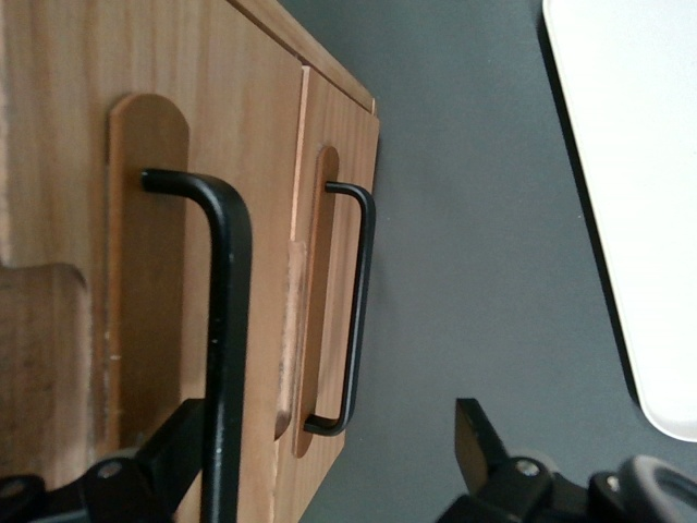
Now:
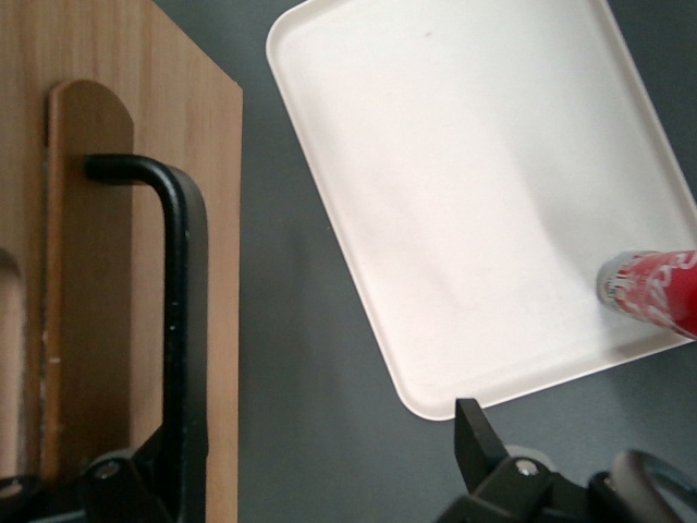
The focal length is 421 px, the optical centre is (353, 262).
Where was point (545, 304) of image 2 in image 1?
out of view
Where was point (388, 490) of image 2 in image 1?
hidden
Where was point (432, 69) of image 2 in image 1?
out of view
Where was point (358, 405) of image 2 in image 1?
[581, 407]
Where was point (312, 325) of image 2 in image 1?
[541, 318]
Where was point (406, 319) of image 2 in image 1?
[659, 328]
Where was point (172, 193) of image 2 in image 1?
moved
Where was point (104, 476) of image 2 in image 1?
on the gripper
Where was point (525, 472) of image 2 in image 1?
on the gripper
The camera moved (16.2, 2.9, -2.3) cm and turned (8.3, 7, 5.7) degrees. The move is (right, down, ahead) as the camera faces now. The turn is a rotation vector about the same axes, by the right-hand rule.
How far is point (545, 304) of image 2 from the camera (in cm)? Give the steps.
Same point in image 1: out of view, so can't triangulate
Depth ≈ 35.2 cm
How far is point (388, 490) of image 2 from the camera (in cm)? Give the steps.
Same point in image 1: hidden, so can't triangulate
Depth ≈ 37.9 cm
